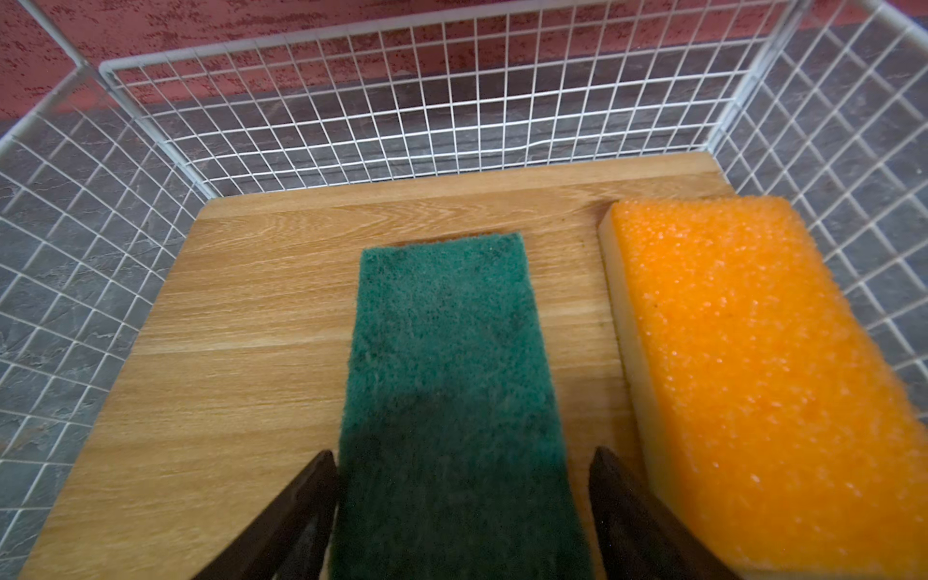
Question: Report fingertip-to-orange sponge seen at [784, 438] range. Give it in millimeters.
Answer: Roughly 94 mm

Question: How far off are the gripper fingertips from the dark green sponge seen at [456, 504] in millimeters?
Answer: Roughly 8 mm

